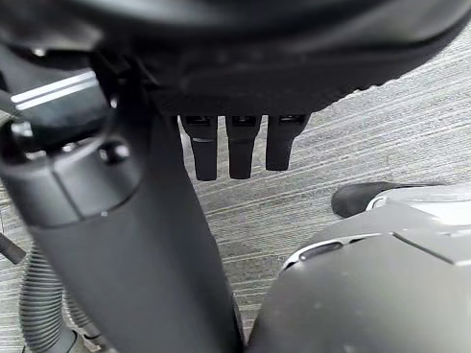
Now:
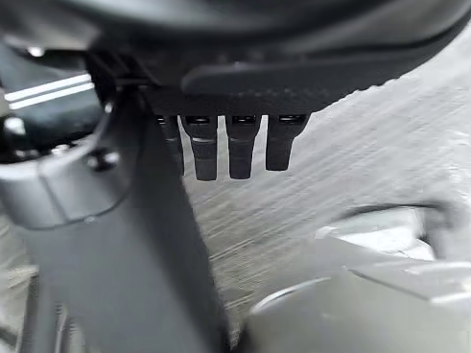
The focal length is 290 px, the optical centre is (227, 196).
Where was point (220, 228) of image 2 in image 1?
[237, 182]
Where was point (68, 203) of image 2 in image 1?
moved
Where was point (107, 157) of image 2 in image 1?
moved
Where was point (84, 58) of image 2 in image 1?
on the gripper
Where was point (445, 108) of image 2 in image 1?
out of view
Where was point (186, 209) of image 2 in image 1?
on the gripper
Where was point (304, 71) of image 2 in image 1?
on the gripper
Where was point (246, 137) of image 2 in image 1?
on the gripper
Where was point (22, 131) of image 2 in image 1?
on the gripper
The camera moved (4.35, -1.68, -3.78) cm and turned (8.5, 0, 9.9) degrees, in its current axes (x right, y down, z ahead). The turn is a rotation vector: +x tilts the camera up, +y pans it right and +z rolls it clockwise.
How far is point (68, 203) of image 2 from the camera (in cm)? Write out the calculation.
Match in image 1: it moved, so can't triangulate
Estimated depth ≈ 4.8 cm
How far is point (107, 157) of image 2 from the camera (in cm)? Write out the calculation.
Match in image 1: it moved, so can't triangulate
Estimated depth ≈ 4.8 cm
